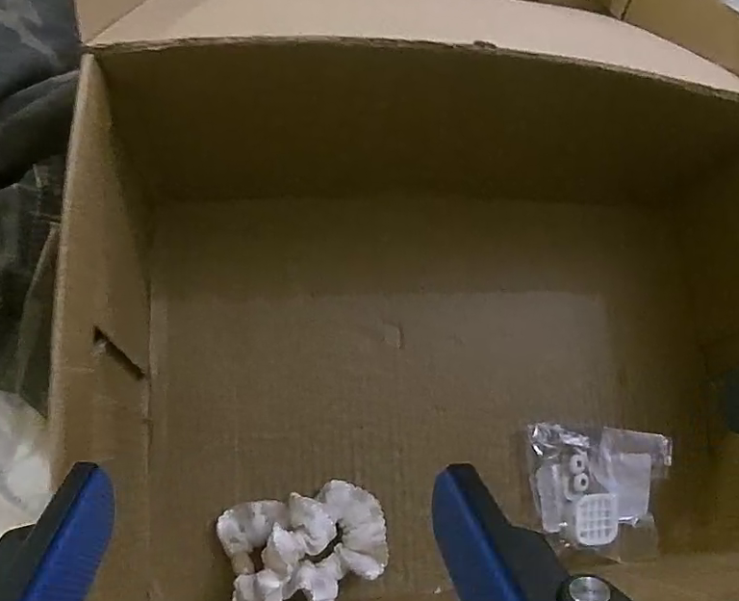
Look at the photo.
Out of the white scrunchie seen at [304, 553] and the spot at pixel [391, 461], closest to the camera is the white scrunchie seen at [304, 553].
The spot at pixel [289, 448] and the spot at pixel [262, 42] differ in depth, and the closer of them is the spot at pixel [262, 42].
In this image, the depth of the cardboard box seen at [376, 122] is roughly twenty-one centimetres.
Along the camera's viewing axis, the spot at pixel [86, 349] is fifteen centimetres out.
